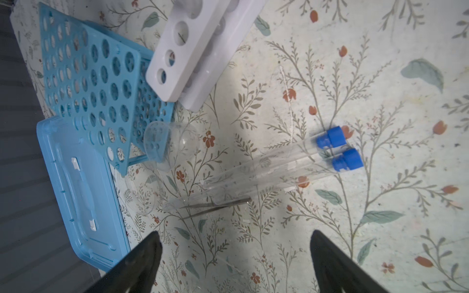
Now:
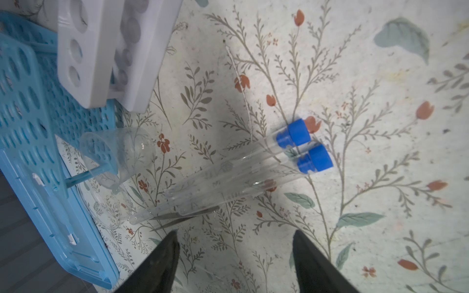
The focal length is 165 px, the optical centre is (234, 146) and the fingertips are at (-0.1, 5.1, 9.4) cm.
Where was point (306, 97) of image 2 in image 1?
[342, 110]
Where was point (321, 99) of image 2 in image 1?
[355, 113]
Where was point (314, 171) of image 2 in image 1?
[347, 169]
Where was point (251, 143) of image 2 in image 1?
[290, 144]
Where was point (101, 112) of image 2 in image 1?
[159, 108]
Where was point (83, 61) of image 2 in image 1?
[174, 65]
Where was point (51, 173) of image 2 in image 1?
[116, 153]
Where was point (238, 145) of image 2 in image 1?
[278, 145]
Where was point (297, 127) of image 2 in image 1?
[336, 132]
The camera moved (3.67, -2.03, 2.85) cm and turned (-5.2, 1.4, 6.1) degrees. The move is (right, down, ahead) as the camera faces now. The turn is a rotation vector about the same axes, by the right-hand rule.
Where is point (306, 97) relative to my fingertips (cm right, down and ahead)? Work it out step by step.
Same point in image 1: (342, 110)
Lens distortion: small
Without the rotation = (342, 110) rotated by (5.2, -1.4, -6.1) degrees = (334, 83)
Disparity in x = 334 - 306 = 28 px
Pixels from centre = 334 - 234 = 100 px
Depth = (focal length × move right - pixels from centre × move ahead) / disparity = (165 × 3.67 - 100 × 2.85) / 28 = (605.55 - 285) / 28 = 320.55 / 28 = 11.4 cm
Right of the camera ≈ 5.0 cm
Down from the camera ≈ -3.2 cm
From the fingertips = (right, down, depth) - fingertips = (5.0, -3.2, 11.4) - (-0.1, 5.1, 9.4) = (5.1, -8.3, 2.0) cm
Between the fingers? no
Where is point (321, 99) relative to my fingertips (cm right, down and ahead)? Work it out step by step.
Same point in image 1: (355, 113)
Lens distortion: small
Without the rotation = (355, 113) rotated by (5.2, -1.4, -6.1) degrees = (347, 85)
Disparity in x = 347 - 321 = 26 px
Pixels from centre = 347 - 234 = 113 px
Depth = (focal length × move right - pixels from centre × move ahead) / disparity = (165 × 3.67 - 113 × 2.85) / 26 = (605.55 - 322.05) / 26 = 283.5 / 26 = 10.9 cm
Right of the camera ≈ 5.7 cm
Down from the camera ≈ -2.9 cm
From the fingertips = (right, down, depth) - fingertips = (5.7, -2.9, 10.9) - (-0.1, 5.1, 9.4) = (5.8, -8.0, 1.5) cm
Between the fingers? no
